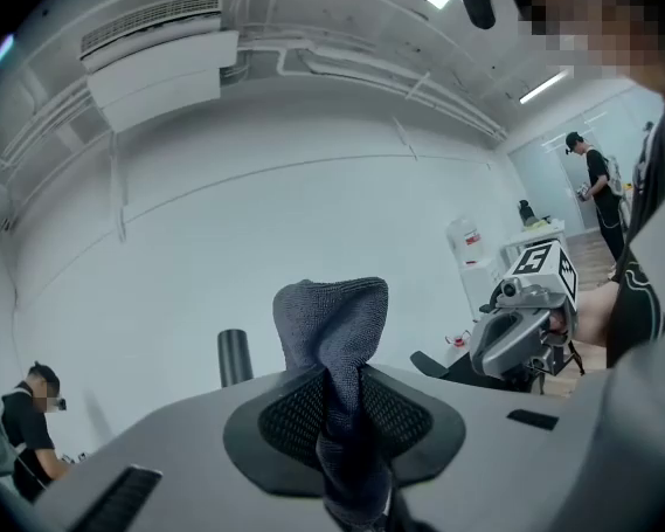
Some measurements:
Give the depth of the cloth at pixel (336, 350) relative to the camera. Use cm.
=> 9.1 centimetres
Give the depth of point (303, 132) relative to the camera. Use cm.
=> 130.3 centimetres
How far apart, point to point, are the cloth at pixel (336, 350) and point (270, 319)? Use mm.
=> 950 millimetres
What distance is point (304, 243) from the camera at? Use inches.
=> 43.4 inches
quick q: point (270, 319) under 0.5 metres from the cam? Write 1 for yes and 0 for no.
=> 0
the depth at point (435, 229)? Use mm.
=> 1542 millimetres
